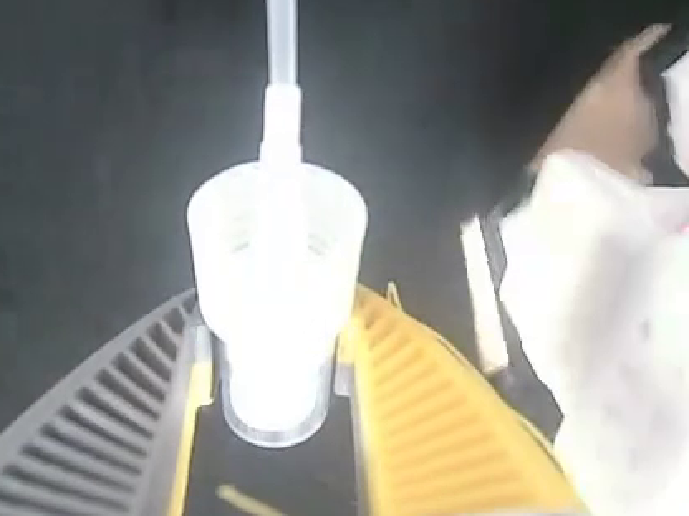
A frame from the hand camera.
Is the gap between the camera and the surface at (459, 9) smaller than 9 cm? No
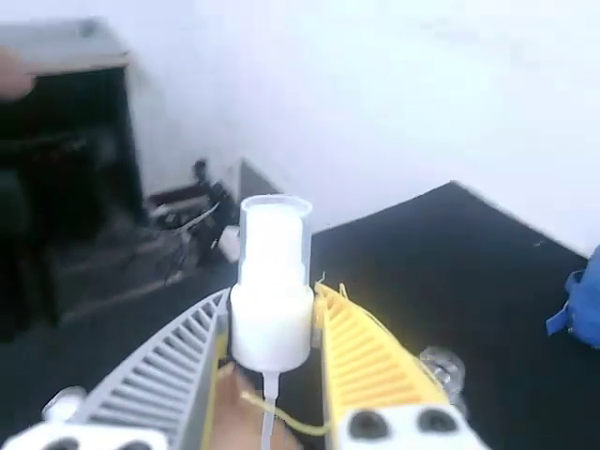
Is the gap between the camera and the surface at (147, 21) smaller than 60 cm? No
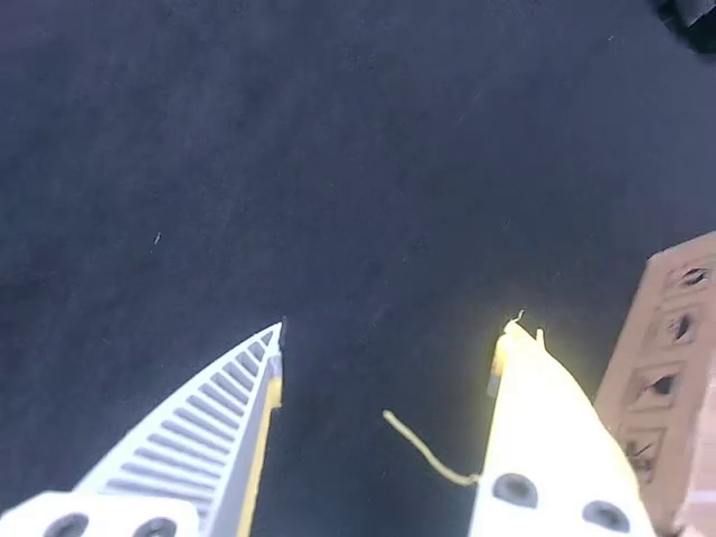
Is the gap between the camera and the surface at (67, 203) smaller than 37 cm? Yes
